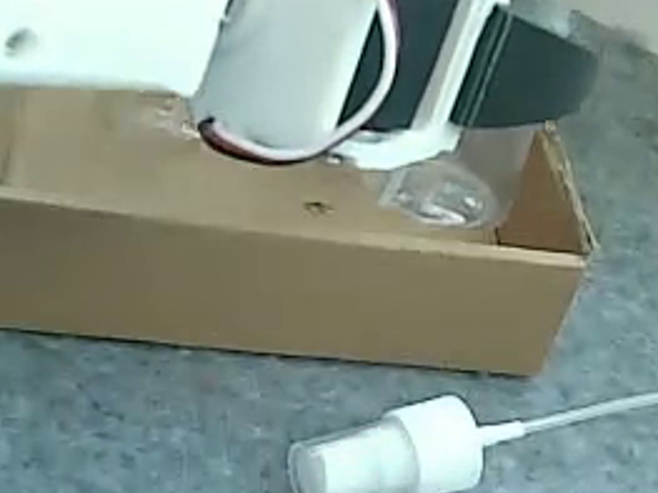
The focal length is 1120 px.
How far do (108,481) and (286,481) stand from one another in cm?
4.0

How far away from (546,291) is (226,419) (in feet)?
0.28

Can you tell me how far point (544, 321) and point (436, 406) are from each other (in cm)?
4.0

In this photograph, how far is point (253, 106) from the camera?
20.0cm

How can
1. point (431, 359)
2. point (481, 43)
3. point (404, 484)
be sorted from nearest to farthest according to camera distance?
point (481, 43) < point (404, 484) < point (431, 359)

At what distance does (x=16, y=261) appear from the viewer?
27.1 cm

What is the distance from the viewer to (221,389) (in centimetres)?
28.2

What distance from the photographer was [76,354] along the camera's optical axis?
0.930 feet

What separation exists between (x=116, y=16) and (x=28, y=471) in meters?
0.12

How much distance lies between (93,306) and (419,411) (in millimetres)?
83

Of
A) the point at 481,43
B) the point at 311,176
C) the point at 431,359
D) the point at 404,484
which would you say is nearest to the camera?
the point at 481,43

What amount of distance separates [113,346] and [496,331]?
0.10m

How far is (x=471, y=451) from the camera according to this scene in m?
0.26

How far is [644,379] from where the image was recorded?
12.36 inches

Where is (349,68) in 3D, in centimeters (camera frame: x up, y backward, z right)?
(2.9, -19.4, 0.4)

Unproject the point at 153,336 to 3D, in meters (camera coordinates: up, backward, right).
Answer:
(-0.023, -0.286, -0.044)

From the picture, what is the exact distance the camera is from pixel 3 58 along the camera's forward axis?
156 mm

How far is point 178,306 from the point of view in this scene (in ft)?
0.91

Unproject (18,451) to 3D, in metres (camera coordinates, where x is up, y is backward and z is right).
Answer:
(-0.046, -0.256, -0.069)

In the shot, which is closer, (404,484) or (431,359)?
(404,484)

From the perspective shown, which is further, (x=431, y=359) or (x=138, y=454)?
(x=431, y=359)

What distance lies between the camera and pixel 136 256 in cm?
26.9
